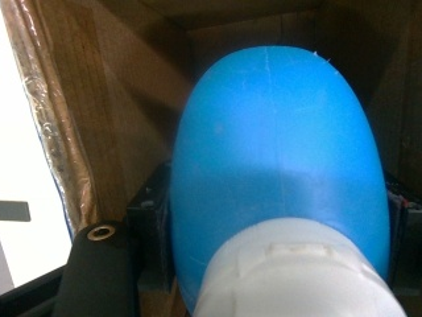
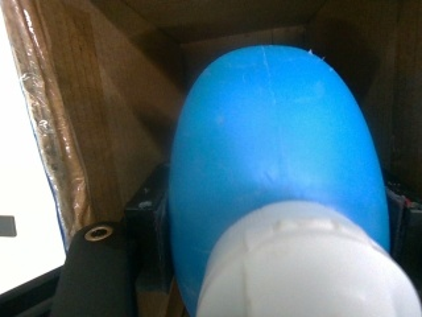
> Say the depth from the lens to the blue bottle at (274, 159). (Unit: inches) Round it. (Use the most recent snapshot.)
Approx. 3in.
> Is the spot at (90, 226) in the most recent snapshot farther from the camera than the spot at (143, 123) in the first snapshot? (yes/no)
No.
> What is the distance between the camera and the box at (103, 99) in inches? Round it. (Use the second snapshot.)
Approx. 4in.
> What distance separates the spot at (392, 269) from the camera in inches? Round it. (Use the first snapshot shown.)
Approx. 3in.
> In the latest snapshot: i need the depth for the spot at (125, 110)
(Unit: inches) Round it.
Approx. 4in.
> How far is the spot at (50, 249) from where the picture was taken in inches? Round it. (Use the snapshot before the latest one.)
Approx. 12in.
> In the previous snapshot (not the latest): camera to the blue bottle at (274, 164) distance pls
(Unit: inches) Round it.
Approx. 3in.
